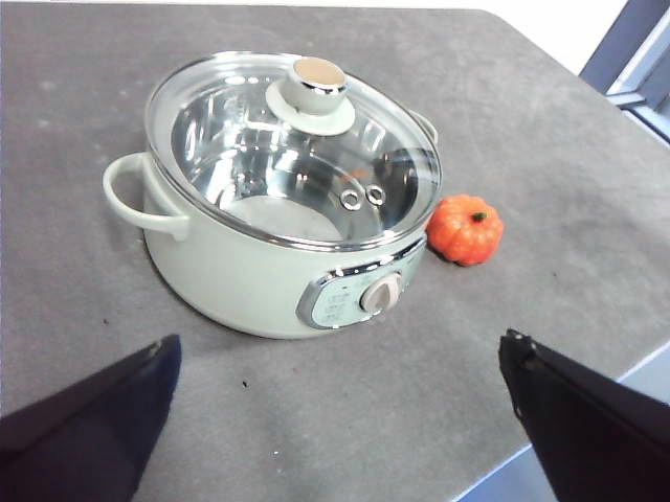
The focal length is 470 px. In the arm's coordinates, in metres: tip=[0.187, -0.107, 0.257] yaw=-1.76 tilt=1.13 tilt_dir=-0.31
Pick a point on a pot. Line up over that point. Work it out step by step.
Pot: at (289, 178)
Where the gripper would land: below the picture
Gap right in the picture: about -0.007 m
Gap up in the picture: about 0.337 m
Picture right, in the arm's axes = (cos(yaw), sin(yaw)) = (cos(-1.76), sin(-1.76)) = (-0.188, -0.982)
Picture up, in the arm's axes = (-sin(yaw), cos(yaw)) = (0.982, -0.188)
Move = gap right * picture right + gap up * picture up = -0.007 * (-0.188, -0.982) + 0.337 * (0.982, -0.188) = (0.332, -0.056) m
Target = tip + move = (0.187, -0.107) + (0.332, -0.056) = (0.519, -0.163) m
Length of the move = sqrt(0.332^2 + (-0.056)^2) = 0.337 m
Lined up already (within 0.02 m)? 0.337 >= 0.02, so no
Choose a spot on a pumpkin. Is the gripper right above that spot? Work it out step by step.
Pumpkin: at (464, 229)
Where the gripper would land: below the picture
Gap right in the picture: about 0.182 m
Gap up in the picture: about 0.293 m
Picture right, in the arm's axes = (cos(yaw), sin(yaw)) = (cos(-1.76), sin(-1.76)) = (-0.188, -0.982)
Picture up, in the arm's axes = (-sin(yaw), cos(yaw)) = (0.982, -0.188)
Move = gap right * picture right + gap up * picture up = 0.182 * (-0.188, -0.982) + 0.293 * (0.982, -0.188) = (0.254, -0.234) m
Target = tip + move = (0.187, -0.107) + (0.254, -0.234) = (0.441, -0.341) m
Length of the move = sqrt(0.254^2 + (-0.234)^2) = 0.345 m
Lined up (within 0.02 m)? 0.345 >= 0.02, so no
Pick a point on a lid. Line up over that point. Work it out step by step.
Lid: at (329, 178)
Where the gripper would land: below the picture
Gap right in the picture: about 0.033 m
Gap up in the picture: about 0.328 m
Picture right, in the arm's axes = (cos(yaw), sin(yaw)) = (cos(-1.76), sin(-1.76)) = (-0.188, -0.982)
Picture up, in the arm's axes = (-sin(yaw), cos(yaw)) = (0.982, -0.188)
Move = gap right * picture right + gap up * picture up = 0.033 * (-0.188, -0.982) + 0.328 * (0.982, -0.188) = (0.316, -0.094) m
Target = tip + move = (0.187, -0.107) + (0.316, -0.094) = (0.503, -0.201) m
Length of the move = sqrt(0.316^2 + (-0.094)^2) = 0.330 m
Lined up already (within 0.02 m)? 0.330 >= 0.02, so no
